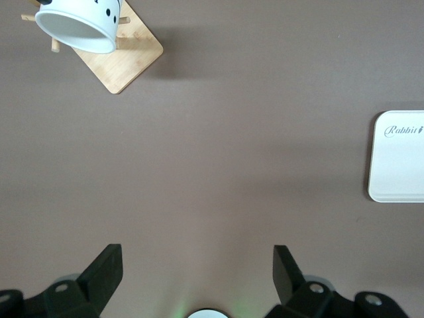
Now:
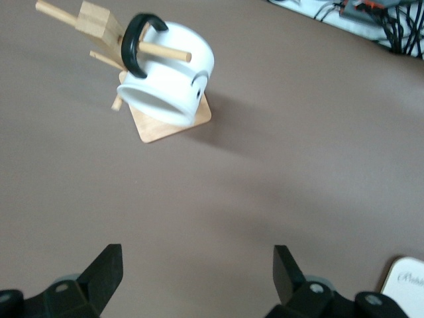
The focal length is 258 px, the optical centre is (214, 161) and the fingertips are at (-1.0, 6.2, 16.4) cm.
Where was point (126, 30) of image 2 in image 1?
out of view
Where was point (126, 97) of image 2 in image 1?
[56, 34]
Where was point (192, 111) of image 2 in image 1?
[110, 30]
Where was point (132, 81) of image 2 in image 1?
[43, 8]
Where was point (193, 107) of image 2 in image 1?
[109, 26]
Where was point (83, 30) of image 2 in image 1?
out of view
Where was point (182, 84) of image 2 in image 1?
[86, 2]
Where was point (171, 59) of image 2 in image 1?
out of view
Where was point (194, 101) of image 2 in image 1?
[106, 18]
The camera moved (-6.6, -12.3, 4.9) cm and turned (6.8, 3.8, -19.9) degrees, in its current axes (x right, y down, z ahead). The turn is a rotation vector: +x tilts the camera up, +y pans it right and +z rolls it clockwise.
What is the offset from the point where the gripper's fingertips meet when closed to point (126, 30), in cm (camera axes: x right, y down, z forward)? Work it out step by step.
In image 1: out of view, so can't triangulate
Estimated depth ≈ 23.3 cm
Right of the camera ≈ -8.0 cm
Down from the camera ≈ -12.0 cm
From the fingertips = (right, down, depth) − fingertips = (-8.0, -12.0, 23.3) − (-1.0, 6.2, 16.4) = (-7.0, -18.2, 6.9) cm
Would closing now pinch that exact spot? no
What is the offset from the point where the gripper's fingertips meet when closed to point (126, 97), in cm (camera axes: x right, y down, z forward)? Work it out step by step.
In image 1: (56, 34)
Lens distortion: small
Without the rotation = (56, 34) rotated by (-6.8, -3.8, 19.9) degrees = (90, 19)
Shift in y = 19 − 97 = -78 px
Pixels from centre = 19 − 161 = -142 px
Depth = (focal length × move down − pixels from centre × move ahead) ÷ shift = (258 × (-12.3) − (-142) × 4.9) ÷ (-78) = (-3173.4 − (-695.8)) ÷ (-78) = -2477.6 ÷ (-78) = 31.8 cm
Right of the camera = (x − centre x) × depth ÷ focal length = (126 − 214) × 31.8 ÷ 258 = -10.8 cm
Down from the camera = (y − centre y) × depth ÷ focal length = (97 − 161) × 31.8 ÷ 258 = -7.9 cm
From the fingertips = (right, down, depth) − fingertips = (-10.8, -7.9, 31.8) − (-1.0, 6.2, 16.4) = (-9.8, -14.1, 15.4) cm
Would closing now pinch that exact spot? no
